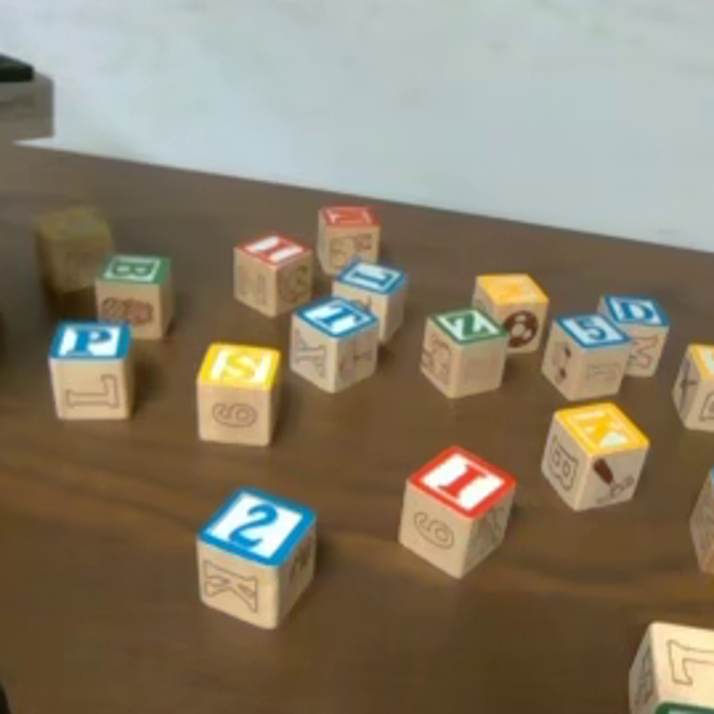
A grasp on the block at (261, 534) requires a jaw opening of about 4.0cm.
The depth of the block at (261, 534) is 27.9cm.
